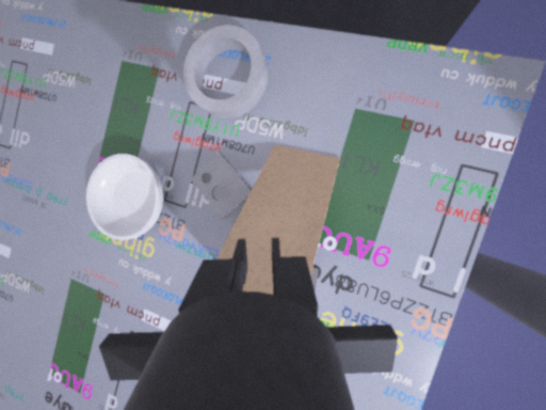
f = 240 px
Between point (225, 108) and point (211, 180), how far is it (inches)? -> 4
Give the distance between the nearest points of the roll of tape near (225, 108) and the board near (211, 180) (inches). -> 2
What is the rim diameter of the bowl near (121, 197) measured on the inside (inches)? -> 4
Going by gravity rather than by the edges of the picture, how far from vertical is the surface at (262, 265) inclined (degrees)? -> 51
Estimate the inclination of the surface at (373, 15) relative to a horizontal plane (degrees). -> 90
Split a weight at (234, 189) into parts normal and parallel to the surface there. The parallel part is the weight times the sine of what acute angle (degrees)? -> 0
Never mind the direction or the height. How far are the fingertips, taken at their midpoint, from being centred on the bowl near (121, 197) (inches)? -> 9
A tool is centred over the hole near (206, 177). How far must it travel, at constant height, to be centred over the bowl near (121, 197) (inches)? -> 5
